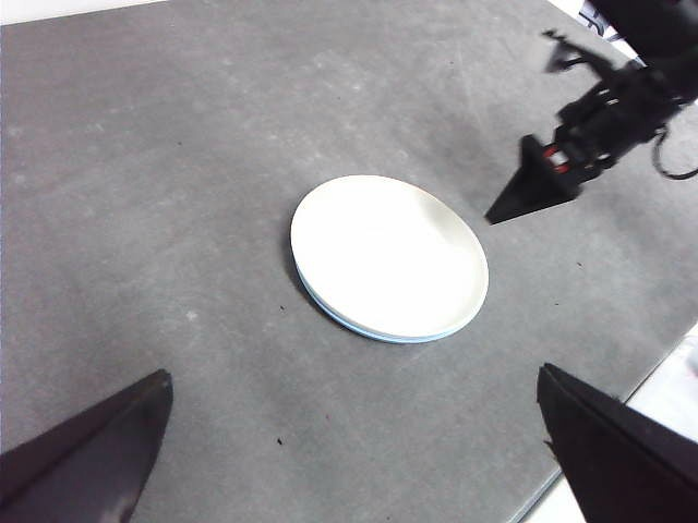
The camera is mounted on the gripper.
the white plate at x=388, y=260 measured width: 0.203 meters
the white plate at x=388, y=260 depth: 0.510 meters
